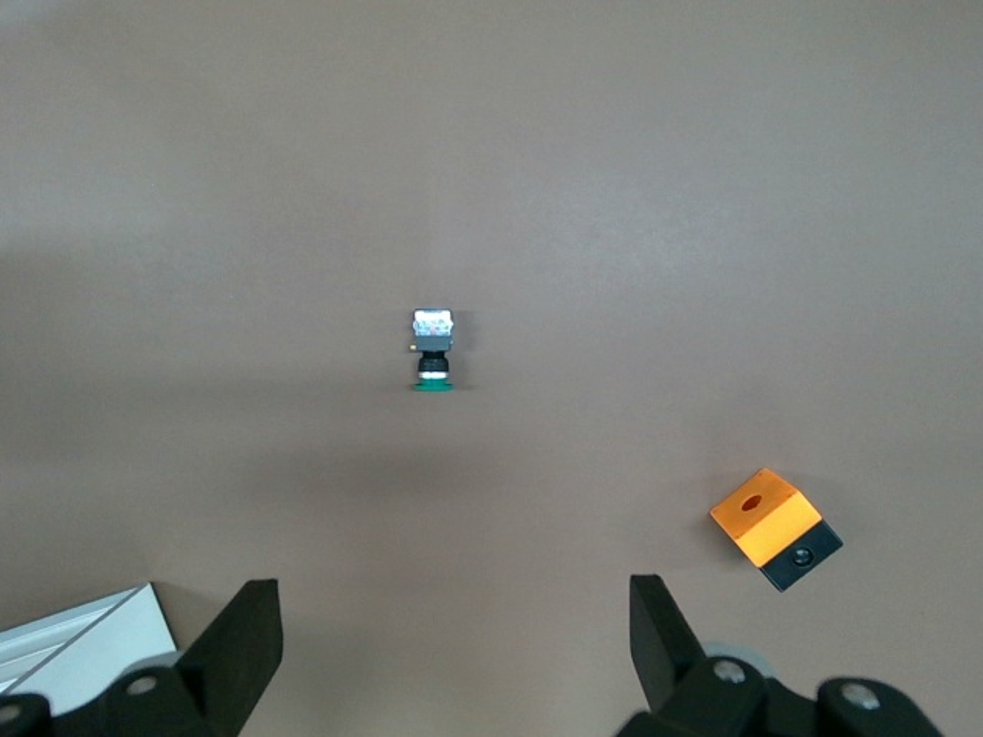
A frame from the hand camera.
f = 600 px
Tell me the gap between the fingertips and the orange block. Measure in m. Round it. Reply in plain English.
0.44 m, roughly.
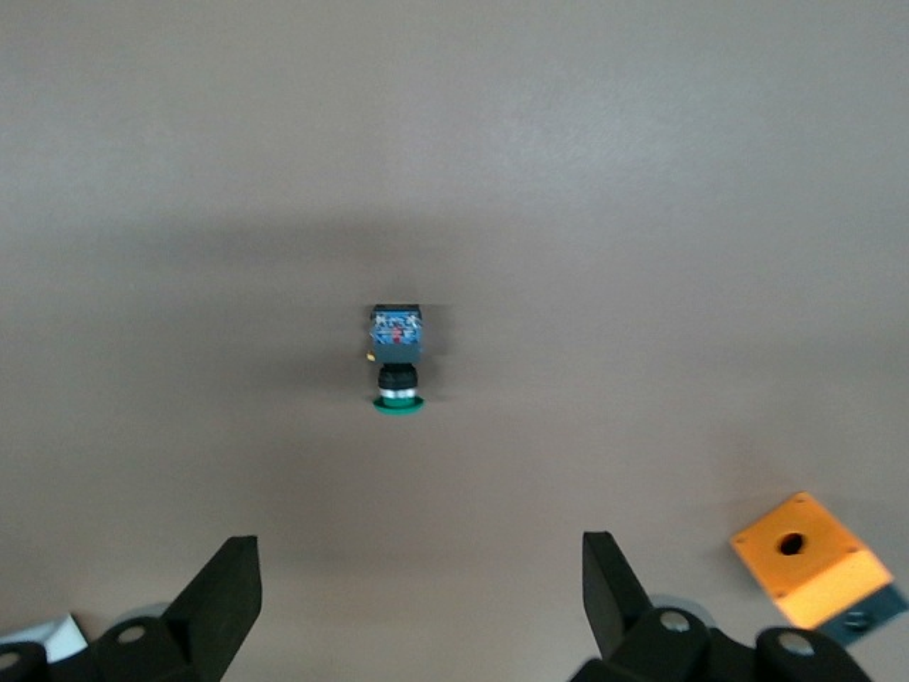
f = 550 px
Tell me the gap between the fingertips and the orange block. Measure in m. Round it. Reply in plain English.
0.36 m, roughly.
